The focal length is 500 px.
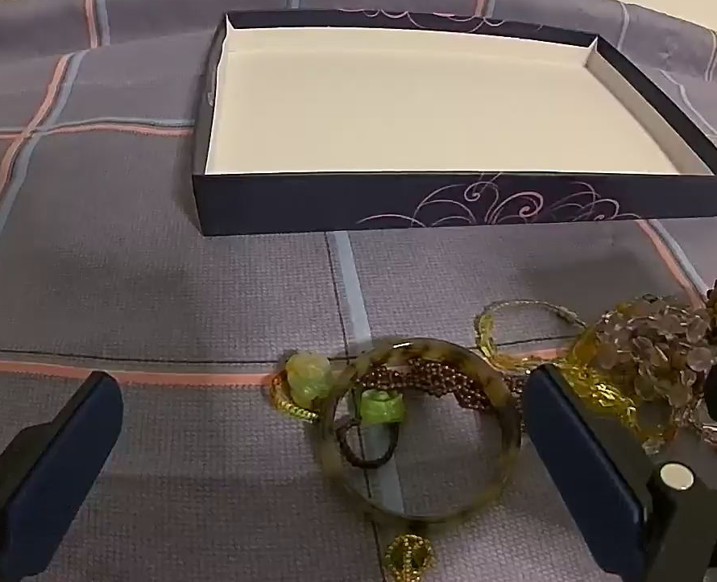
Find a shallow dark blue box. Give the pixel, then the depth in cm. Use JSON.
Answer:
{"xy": [463, 204], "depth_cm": 20.6}

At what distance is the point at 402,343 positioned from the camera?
172 mm

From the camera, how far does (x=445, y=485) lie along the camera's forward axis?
0.143 meters

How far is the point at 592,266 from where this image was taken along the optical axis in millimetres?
209

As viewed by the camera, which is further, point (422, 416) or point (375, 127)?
point (375, 127)

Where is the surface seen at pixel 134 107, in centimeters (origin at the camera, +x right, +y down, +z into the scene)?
(-13.2, -10.7, 25.6)

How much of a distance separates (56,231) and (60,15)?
10.25 inches

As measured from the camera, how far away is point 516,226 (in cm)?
22.1

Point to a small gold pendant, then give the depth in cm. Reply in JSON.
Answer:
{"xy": [411, 563], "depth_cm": 12.5}

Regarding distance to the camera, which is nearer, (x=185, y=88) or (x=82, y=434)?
(x=82, y=434)

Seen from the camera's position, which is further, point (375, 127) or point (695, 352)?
point (375, 127)

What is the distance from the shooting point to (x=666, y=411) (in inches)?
6.28

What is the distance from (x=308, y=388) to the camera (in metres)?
0.153

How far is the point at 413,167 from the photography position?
0.240m

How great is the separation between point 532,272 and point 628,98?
0.709 feet

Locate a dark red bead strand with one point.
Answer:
[439,381]

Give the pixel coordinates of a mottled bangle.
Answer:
[423, 430]

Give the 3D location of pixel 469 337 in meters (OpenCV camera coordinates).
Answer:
(0.041, 0.018, 0.180)

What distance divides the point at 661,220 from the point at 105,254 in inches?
11.01

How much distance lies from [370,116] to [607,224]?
0.142m

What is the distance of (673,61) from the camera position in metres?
0.435
